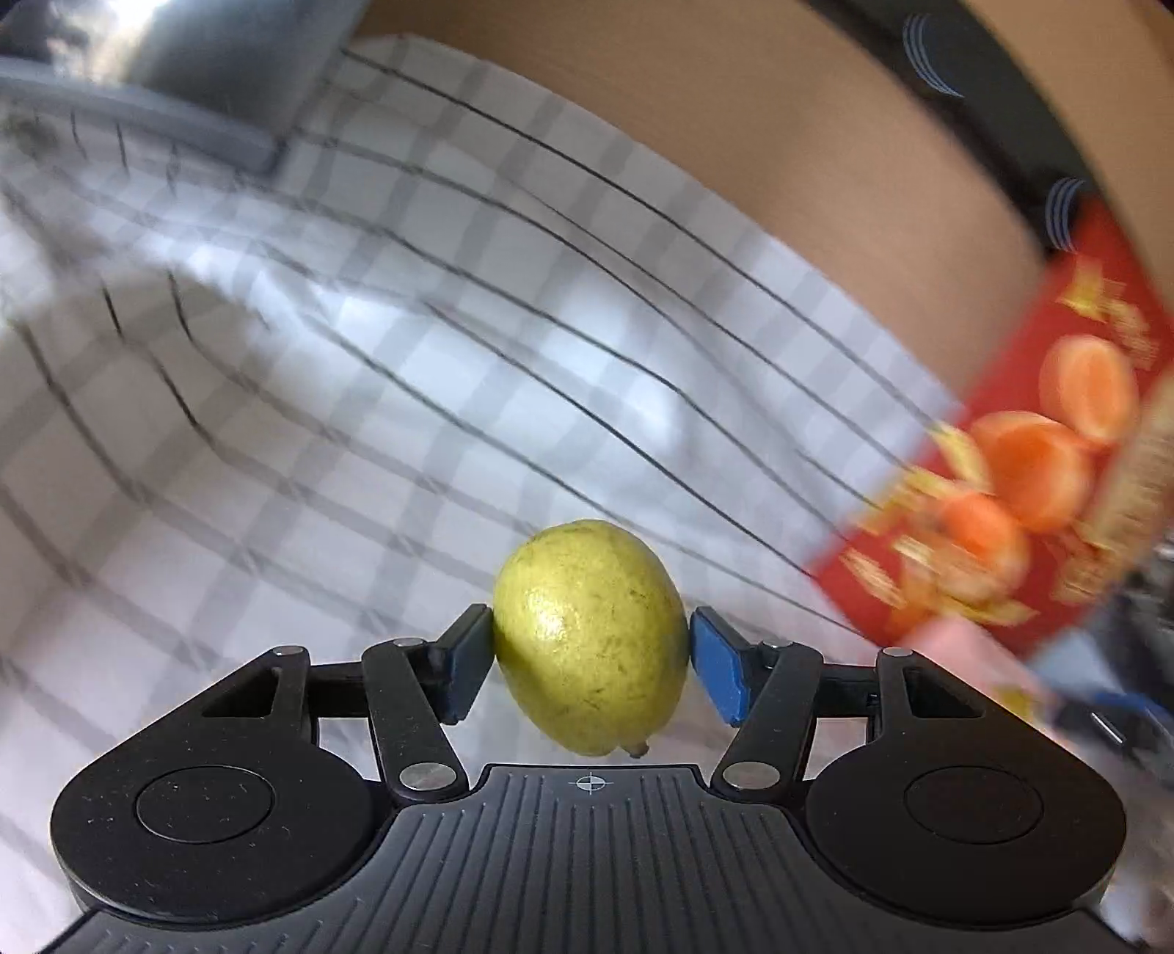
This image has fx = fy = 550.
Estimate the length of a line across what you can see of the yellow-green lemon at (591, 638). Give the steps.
Real size ≈ 4.8 cm
Endpoints: (493, 638), (689, 638)
Size in pixels = 689 - 493 = 196 px
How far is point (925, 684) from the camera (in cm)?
7.6
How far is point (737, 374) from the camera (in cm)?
32.6
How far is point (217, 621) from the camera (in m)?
0.133
